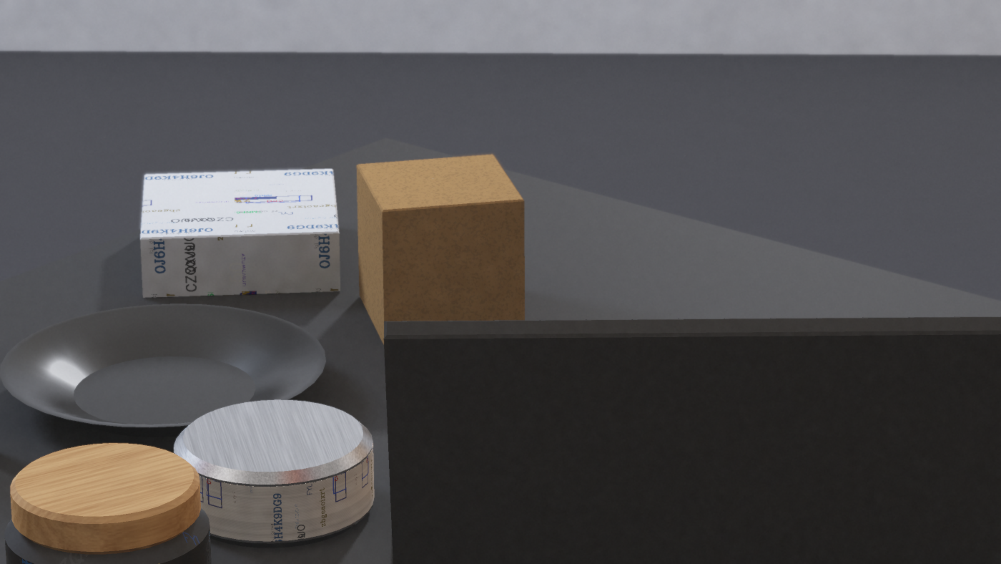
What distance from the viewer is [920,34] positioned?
4.885 meters

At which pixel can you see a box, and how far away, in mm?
(239,233), 1671 mm

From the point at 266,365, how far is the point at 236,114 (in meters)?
3.098

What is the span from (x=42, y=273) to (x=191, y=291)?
0.286 ft

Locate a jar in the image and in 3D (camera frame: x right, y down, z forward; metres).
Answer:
[108, 508], at (-0.141, 0.081, 1.204)

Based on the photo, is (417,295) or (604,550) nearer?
(604,550)

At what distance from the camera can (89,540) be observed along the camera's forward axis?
119.9 centimetres

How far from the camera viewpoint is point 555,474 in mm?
1217

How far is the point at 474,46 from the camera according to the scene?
4.911 meters

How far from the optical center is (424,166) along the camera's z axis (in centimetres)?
165.0

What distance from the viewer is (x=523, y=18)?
489.4cm

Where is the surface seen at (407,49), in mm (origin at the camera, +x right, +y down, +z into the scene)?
(-137, -341, 4916)

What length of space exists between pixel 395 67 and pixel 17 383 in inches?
131.28

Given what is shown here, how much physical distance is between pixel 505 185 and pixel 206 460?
0.918 ft

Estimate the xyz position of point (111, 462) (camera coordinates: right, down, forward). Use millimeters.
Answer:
(-144, 67, 1242)

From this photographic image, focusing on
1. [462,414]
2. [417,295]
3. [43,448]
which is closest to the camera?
[462,414]

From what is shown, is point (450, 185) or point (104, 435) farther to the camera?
point (450, 185)

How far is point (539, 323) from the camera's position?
45.65 inches

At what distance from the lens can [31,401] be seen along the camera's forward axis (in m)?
1.510
